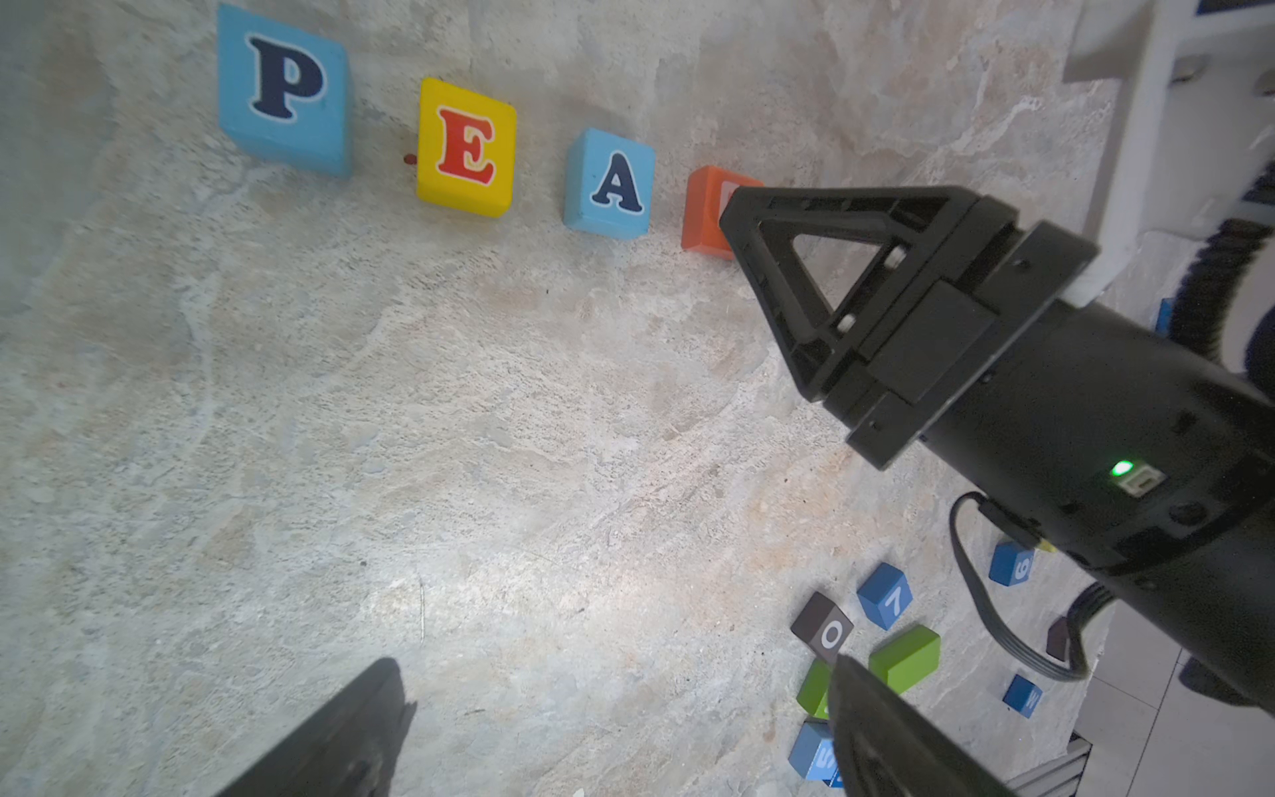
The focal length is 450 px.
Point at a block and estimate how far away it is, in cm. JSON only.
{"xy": [281, 70], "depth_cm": 11.8}
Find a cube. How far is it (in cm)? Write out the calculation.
Location: (467, 137)
Opposite edges: (418, 145), (514, 150)
Size in the image = sqrt((514 - 418)^2 + (150 - 145)^2) = 96 px
Actual size ≈ 2.9 cm
Distance from the camera = focal length * actual size / size in the image = 450 * 2.9 / 96 = 13.6 cm
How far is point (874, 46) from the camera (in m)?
0.217
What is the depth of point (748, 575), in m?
0.254
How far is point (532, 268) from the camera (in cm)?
17.1
